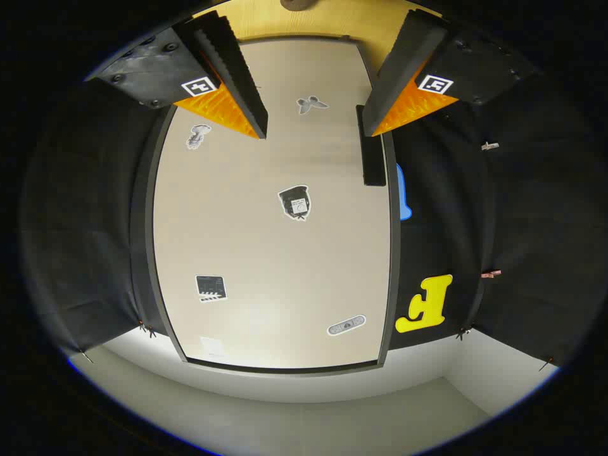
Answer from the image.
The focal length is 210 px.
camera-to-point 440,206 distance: 28.4 in
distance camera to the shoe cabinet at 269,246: 10.4 in
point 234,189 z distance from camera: 10.1 in
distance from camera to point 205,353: 10.1 in
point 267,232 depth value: 10.3 in
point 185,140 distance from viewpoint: 9.7 in
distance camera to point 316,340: 10.9 in
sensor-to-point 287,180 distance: 10.4 in
